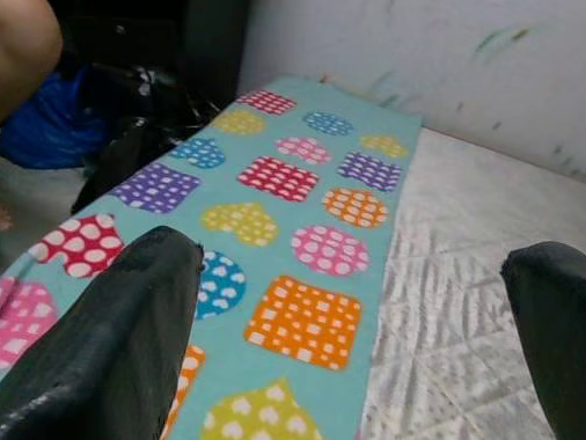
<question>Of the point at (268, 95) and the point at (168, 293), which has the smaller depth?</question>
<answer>The point at (168, 293)</answer>
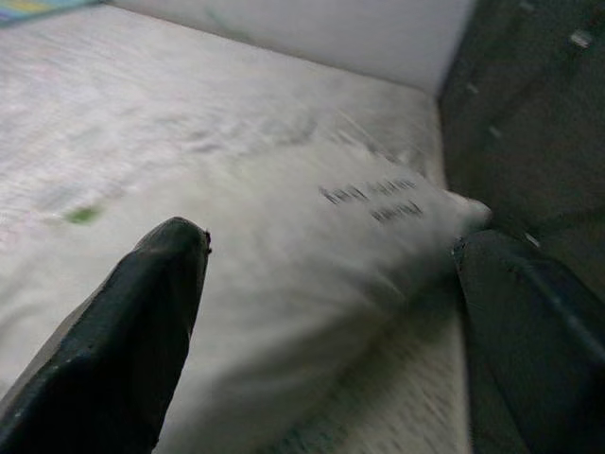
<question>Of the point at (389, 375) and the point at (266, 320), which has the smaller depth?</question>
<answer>The point at (266, 320)</answer>
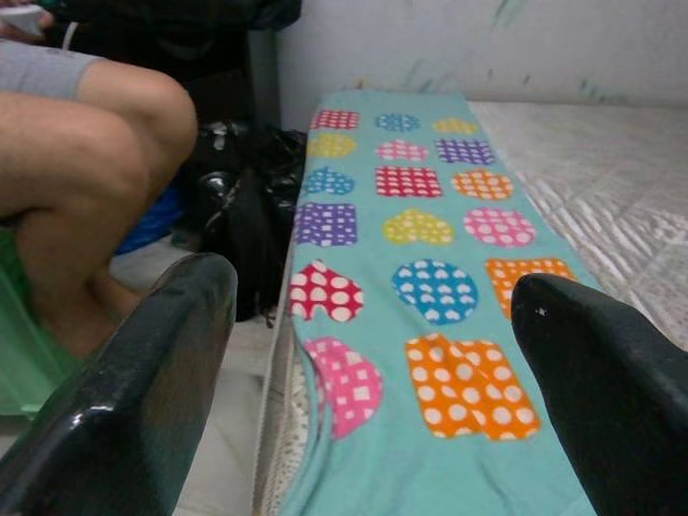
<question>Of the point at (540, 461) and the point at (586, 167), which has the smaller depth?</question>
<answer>The point at (540, 461)</answer>
